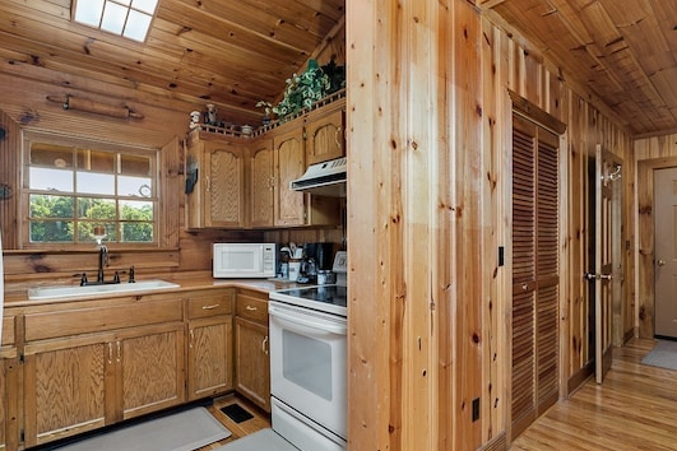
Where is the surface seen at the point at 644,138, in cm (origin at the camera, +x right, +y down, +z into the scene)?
(354, -100, 448)

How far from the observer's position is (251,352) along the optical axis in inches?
102

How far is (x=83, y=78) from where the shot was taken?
9.49 feet

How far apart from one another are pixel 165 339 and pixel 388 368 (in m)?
1.73

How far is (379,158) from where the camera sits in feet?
4.75

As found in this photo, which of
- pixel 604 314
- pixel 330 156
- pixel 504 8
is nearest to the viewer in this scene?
pixel 504 8

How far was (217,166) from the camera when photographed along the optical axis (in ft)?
10.6

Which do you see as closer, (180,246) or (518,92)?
(518,92)

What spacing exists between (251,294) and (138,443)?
3.56 ft

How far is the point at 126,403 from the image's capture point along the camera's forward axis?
2.34 meters

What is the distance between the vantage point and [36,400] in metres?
2.04

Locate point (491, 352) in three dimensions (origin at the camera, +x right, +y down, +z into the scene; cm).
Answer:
(82, 68, 202)

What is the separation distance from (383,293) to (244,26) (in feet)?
8.41

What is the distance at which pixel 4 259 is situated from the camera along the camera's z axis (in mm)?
2519

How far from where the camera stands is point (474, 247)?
191 centimetres

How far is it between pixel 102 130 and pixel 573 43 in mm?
3350

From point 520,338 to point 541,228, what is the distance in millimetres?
741

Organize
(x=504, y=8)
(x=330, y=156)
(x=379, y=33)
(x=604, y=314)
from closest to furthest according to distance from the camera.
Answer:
(x=379, y=33) → (x=504, y=8) → (x=330, y=156) → (x=604, y=314)

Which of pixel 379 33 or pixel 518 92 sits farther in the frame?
pixel 518 92

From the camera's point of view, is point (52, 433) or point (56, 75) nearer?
point (52, 433)

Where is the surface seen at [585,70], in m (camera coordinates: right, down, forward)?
(1.79, -1.12, 2.82)

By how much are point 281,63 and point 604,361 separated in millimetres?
3763

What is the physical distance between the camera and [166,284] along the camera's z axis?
289 centimetres
